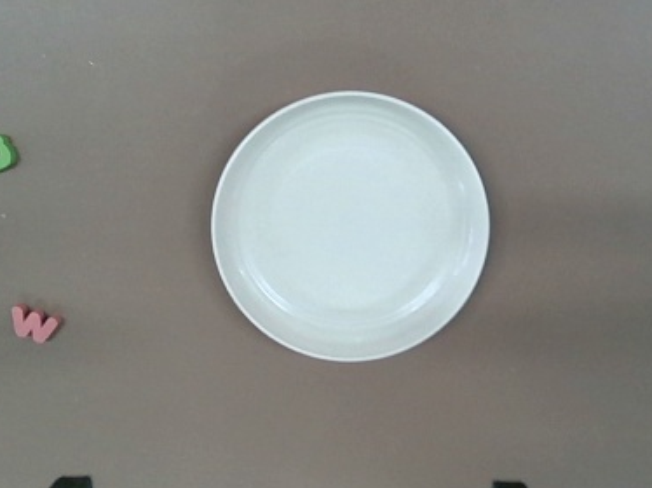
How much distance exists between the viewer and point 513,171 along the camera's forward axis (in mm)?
491

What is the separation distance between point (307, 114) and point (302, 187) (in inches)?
2.14

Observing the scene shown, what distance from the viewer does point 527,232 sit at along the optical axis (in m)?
0.502

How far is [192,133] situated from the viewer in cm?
49.2

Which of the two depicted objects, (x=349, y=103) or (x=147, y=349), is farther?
(x=147, y=349)

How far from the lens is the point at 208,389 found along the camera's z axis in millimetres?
543

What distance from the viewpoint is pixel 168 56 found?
0.478 m

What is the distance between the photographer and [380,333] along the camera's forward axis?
20.23 inches

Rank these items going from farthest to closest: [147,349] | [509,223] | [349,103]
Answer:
[147,349], [509,223], [349,103]

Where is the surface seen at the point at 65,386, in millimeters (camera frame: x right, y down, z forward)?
(-210, 115, 546)

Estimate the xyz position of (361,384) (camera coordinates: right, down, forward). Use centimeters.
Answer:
(2.9, 11.2, 53.8)

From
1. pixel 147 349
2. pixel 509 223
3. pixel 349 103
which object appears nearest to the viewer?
pixel 349 103

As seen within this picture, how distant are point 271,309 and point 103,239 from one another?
137mm

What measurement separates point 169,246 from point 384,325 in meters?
0.173

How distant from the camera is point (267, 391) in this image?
54.2 cm

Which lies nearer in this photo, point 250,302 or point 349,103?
point 349,103

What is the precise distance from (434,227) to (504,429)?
0.598 ft

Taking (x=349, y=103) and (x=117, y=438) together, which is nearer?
(x=349, y=103)

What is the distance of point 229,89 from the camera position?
0.483m

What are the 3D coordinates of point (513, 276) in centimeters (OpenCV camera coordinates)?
(14.3, 2.5, 51.1)

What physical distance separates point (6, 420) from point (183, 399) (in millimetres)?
149

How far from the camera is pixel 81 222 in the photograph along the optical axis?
51.1 centimetres

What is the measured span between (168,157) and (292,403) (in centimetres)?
21.6
